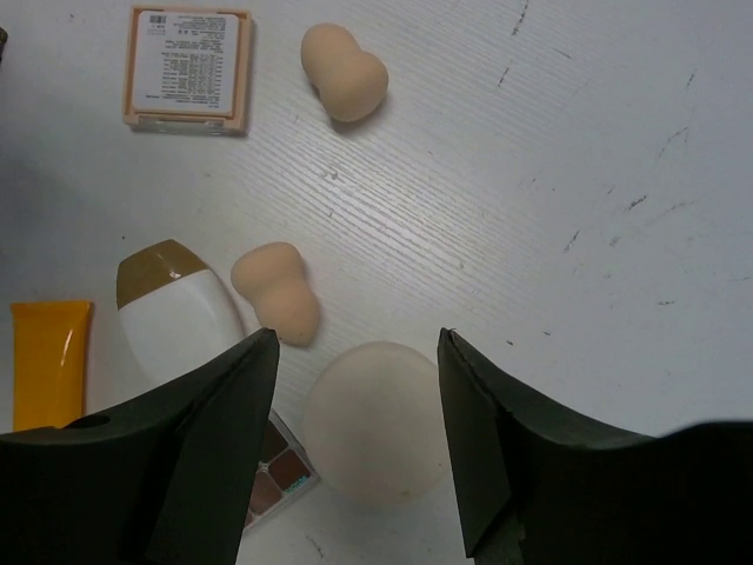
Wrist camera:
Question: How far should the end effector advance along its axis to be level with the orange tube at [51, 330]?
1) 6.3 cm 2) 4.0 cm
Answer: 1

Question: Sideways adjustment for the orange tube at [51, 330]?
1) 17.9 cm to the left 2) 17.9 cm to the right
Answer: 1

